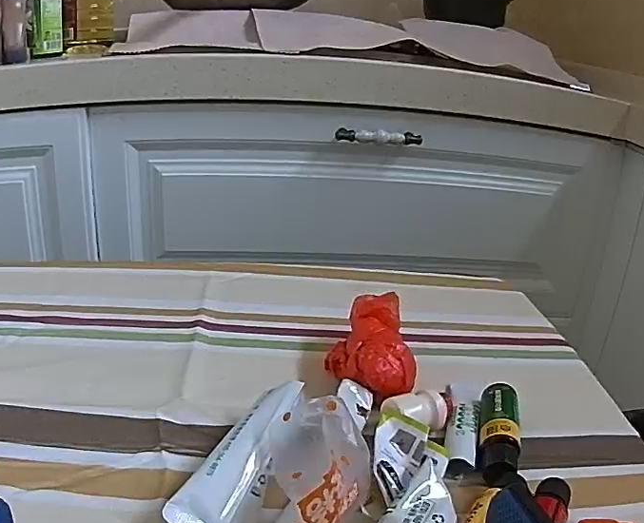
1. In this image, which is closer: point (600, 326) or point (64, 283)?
point (64, 283)
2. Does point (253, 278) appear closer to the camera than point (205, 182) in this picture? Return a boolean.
True
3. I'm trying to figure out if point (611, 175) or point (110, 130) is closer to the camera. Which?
point (110, 130)
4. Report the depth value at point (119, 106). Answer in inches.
28
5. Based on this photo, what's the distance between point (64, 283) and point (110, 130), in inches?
13
